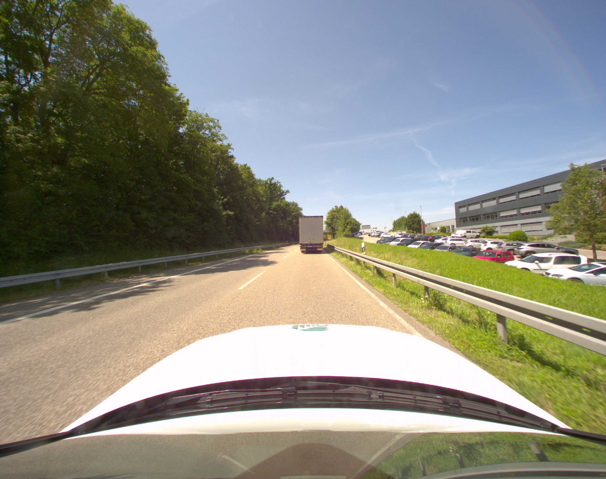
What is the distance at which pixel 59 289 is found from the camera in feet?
28.3

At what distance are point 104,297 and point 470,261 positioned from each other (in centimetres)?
1620

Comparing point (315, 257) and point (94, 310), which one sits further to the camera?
point (315, 257)

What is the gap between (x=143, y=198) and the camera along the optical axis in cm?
1761

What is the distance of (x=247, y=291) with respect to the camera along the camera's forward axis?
22.4ft

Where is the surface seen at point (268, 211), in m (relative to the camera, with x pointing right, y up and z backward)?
(-9.71, 6.74, -57.10)

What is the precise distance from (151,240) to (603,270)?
102 ft

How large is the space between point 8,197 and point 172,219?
11095 millimetres

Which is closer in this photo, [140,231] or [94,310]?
[94,310]

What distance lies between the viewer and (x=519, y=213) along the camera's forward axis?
49068 mm

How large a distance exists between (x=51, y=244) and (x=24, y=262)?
1.48m

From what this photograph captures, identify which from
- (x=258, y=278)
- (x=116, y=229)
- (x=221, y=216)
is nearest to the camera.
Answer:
(x=258, y=278)

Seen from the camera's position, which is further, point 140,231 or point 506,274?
point 140,231

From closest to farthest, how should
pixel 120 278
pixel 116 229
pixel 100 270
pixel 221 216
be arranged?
pixel 100 270 < pixel 120 278 < pixel 116 229 < pixel 221 216

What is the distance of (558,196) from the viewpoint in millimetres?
20788

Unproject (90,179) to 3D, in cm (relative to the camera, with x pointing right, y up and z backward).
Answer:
(-1347, 359, -1407)

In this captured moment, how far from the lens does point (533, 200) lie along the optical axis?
4602cm

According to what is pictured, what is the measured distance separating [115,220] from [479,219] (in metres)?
84.1

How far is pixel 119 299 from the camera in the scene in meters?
6.24

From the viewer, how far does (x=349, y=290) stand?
6636 millimetres

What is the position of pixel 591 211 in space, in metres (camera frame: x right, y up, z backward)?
(22.88, 2.12, -18.26)

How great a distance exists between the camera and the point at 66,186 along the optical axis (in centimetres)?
1344

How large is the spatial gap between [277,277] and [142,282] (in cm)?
524
